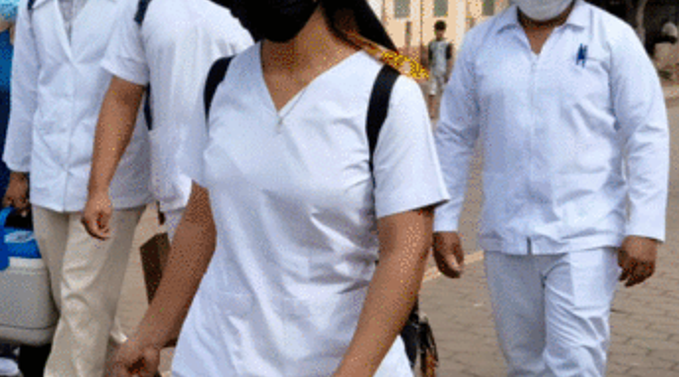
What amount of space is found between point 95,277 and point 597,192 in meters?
1.78

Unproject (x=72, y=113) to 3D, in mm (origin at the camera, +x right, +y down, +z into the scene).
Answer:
(-935, -263, 5434)

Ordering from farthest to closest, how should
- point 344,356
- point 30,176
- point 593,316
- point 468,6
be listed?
1. point 468,6
2. point 30,176
3. point 593,316
4. point 344,356

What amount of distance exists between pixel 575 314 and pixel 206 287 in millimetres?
1860

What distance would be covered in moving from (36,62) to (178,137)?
0.85m

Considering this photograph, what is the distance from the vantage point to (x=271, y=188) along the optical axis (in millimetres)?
2926

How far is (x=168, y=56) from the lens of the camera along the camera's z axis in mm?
5056

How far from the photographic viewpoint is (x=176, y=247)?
3173mm

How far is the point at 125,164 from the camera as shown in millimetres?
5385

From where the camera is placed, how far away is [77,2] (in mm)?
5482

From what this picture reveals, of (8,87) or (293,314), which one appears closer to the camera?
(293,314)

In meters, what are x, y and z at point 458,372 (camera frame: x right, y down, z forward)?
(0.56, 0.86, 7.32)

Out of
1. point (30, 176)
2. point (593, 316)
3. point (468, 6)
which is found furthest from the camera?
point (468, 6)

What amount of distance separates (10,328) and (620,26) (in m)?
2.48

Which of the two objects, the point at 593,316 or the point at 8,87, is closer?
the point at 593,316

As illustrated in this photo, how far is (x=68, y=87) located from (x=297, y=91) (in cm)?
265

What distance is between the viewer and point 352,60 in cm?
299

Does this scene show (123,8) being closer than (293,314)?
No

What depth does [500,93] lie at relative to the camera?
4775 mm

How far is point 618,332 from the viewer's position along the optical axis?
8.34 m

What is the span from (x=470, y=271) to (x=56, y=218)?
5128mm

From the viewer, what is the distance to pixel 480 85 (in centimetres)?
485

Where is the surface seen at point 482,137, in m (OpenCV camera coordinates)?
(0.45, -0.16, 4.92)
